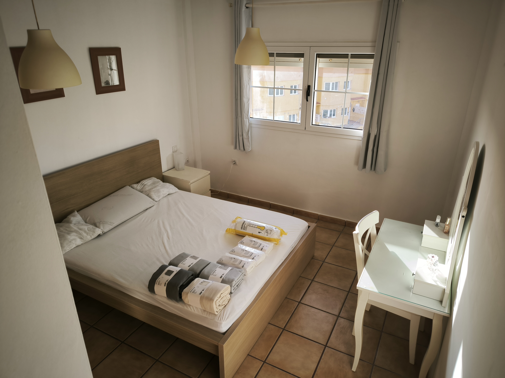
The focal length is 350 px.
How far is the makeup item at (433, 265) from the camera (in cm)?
202.4
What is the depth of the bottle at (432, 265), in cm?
202.4
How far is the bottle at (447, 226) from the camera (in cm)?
248.6
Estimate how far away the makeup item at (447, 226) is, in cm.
248.6
